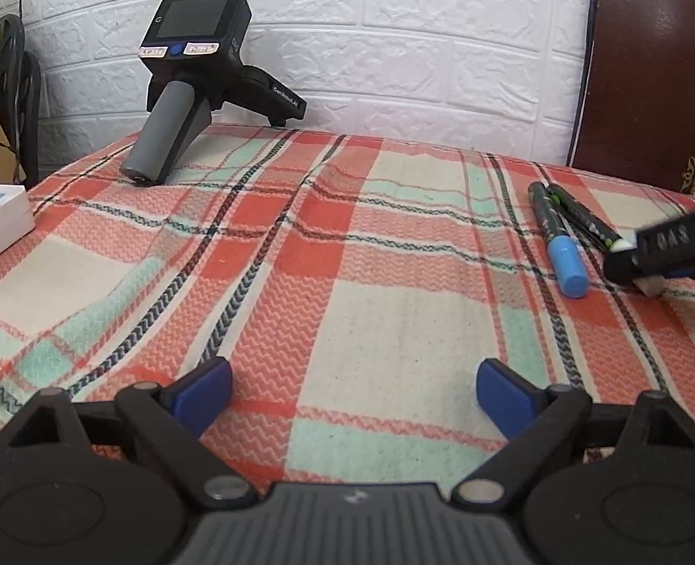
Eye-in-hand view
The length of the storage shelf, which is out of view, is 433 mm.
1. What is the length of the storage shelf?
433 mm
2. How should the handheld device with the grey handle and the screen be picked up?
Firmly by its grey handle
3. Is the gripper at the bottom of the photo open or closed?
Open
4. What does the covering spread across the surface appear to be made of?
Woven fabric
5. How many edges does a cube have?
Twelve
6. Along the camera's optical axis, how much farther is the point at <445, 105> than the plaid desk seen at <365, 307>?
22.8 cm
7. Assess if the point at <190, 106> is at a larger distance from the camera than the point at <43, 352>. Write 1 for yes and 0 for no.
1
